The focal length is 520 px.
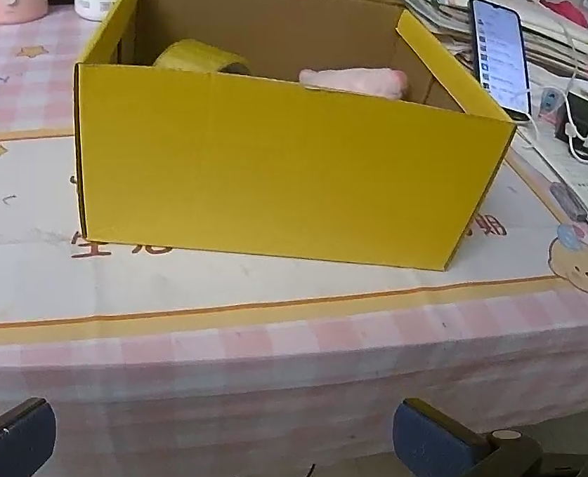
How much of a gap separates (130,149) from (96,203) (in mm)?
43

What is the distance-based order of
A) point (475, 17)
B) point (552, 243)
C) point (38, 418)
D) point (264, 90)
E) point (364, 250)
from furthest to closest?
point (475, 17)
point (552, 243)
point (364, 250)
point (264, 90)
point (38, 418)

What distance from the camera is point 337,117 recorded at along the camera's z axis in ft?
0.861

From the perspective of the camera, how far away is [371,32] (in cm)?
44.3

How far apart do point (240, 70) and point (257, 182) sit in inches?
4.46

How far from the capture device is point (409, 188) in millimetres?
301

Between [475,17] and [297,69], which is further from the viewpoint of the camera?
[475,17]

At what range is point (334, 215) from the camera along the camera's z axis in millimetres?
307

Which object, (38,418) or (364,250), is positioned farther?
(364,250)

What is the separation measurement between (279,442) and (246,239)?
0.133 metres

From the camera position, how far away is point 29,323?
9.82 inches

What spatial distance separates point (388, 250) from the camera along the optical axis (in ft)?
1.094

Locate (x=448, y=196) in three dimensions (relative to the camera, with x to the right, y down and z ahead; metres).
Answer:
(0.093, -0.026, 0.308)

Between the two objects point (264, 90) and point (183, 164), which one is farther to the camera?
point (183, 164)

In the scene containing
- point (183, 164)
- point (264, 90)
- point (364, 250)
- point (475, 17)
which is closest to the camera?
point (264, 90)

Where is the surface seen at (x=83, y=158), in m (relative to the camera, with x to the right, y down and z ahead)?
(-0.110, -0.044, 0.261)

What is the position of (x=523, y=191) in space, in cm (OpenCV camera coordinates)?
(22.4, -4.9, 47.9)

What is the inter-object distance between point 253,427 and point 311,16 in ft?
1.089

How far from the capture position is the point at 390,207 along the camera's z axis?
0.309 meters

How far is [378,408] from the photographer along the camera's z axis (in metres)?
0.333

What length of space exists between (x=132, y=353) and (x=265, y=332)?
0.240 ft

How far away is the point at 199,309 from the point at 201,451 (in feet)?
0.309

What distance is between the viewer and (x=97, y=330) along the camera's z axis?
25.7 cm
